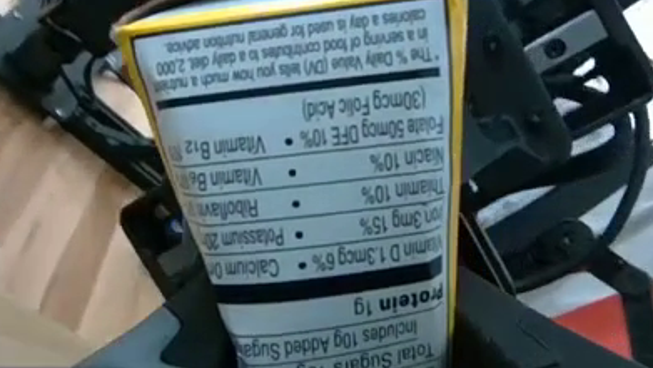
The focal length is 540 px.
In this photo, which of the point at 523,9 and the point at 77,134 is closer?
the point at 523,9

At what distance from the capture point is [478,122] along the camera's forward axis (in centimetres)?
16.7

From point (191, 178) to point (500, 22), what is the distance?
12.9cm

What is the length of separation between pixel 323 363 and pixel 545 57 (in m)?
0.14

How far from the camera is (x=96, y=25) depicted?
0.56 m

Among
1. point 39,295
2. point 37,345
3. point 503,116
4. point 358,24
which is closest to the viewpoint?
point 358,24

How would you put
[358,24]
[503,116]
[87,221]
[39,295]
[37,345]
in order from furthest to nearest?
[87,221]
[39,295]
[37,345]
[503,116]
[358,24]

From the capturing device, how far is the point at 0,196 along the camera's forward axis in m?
0.50

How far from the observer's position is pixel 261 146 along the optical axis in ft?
0.21

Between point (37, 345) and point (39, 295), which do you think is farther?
point (39, 295)

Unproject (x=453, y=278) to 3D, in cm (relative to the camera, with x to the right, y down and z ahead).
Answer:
(1.7, 1.3, 7.5)

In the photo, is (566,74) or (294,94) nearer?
(294,94)

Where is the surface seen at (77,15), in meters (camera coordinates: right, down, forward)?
(-0.264, -0.178, 0.550)

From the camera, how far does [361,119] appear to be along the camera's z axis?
64mm

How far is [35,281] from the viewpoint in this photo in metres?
0.48

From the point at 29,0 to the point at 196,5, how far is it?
691mm

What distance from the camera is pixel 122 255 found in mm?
592

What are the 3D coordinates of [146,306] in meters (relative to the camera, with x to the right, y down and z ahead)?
(-0.197, 0.134, 0.581)

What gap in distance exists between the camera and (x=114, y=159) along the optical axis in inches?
26.07

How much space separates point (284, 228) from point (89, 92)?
653mm

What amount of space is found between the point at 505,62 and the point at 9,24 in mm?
611

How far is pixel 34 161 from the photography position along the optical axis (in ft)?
1.83

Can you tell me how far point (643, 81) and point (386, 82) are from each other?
0.14 meters
